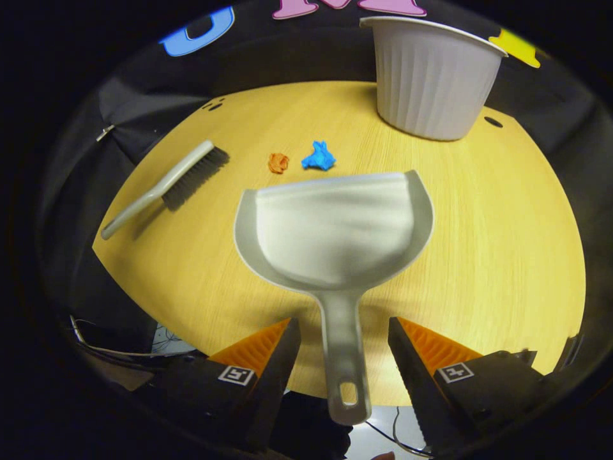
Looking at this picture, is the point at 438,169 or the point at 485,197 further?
the point at 438,169

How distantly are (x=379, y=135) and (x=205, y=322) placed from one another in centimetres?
35.3

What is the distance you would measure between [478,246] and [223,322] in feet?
0.90

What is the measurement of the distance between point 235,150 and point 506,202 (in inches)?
16.05

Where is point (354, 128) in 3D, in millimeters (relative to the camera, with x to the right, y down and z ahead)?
(68, -179, 275)

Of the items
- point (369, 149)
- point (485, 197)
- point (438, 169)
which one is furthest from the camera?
point (369, 149)

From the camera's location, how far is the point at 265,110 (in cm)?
37.2

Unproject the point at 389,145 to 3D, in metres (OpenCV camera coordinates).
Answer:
(0.109, -0.134, 0.242)

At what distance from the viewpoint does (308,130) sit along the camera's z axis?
29.4 centimetres

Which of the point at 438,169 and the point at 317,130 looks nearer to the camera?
the point at 438,169

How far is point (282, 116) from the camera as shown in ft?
1.11

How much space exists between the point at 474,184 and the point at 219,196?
0.33 m

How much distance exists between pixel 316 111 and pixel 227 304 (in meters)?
0.37

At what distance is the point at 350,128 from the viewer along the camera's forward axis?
277mm

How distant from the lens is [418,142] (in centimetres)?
23.6

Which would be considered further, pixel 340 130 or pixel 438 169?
pixel 340 130

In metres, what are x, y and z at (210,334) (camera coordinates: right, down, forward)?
(-0.108, 0.121, 0.173)

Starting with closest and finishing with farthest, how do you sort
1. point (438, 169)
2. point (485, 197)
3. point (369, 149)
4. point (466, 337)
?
point (466, 337) → point (485, 197) → point (438, 169) → point (369, 149)

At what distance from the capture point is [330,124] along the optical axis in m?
0.29

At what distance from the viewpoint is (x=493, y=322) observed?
0.11m

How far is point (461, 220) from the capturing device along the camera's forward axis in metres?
0.17

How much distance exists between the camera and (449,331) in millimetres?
123

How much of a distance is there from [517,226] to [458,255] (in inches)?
4.00
